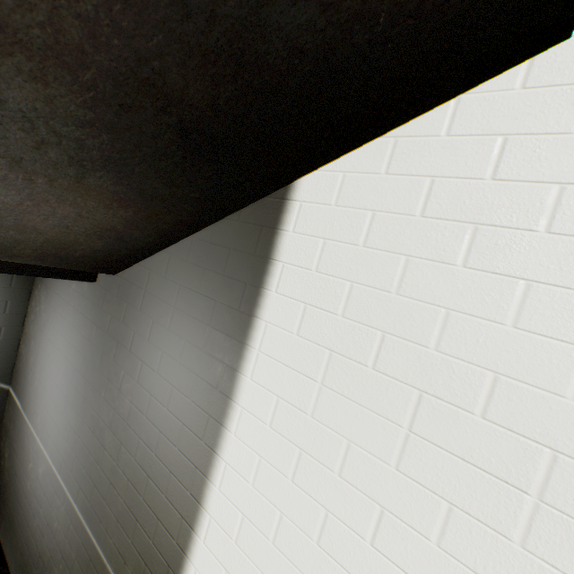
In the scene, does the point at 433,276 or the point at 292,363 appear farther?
the point at 292,363

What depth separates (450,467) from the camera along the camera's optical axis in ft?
3.42

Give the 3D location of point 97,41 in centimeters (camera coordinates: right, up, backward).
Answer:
(-51, 66, -77)

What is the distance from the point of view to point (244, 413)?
1.58 metres

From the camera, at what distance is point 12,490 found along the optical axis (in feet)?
10.9

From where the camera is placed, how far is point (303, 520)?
4.36ft

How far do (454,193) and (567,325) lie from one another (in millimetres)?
581

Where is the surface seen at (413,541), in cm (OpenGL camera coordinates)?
(48, -96, -108)

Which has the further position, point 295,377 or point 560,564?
point 295,377

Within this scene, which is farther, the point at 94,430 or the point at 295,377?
the point at 94,430

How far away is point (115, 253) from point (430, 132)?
6.84 feet

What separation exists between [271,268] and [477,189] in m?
0.98

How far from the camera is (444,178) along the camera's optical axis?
3.77 ft

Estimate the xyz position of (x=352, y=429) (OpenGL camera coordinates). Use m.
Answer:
(0.28, -0.62, -1.25)

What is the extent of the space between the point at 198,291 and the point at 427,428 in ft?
4.79

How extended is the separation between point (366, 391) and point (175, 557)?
167 cm

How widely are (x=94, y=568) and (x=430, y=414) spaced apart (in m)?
2.89

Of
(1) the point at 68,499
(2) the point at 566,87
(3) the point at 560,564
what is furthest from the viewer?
(1) the point at 68,499

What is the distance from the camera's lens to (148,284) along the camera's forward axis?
2.21 meters

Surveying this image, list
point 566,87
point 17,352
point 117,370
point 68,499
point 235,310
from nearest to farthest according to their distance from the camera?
point 566,87, point 235,310, point 117,370, point 68,499, point 17,352

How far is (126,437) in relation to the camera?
218 centimetres

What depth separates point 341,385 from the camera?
1.30 m

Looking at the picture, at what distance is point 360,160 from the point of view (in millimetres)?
1353
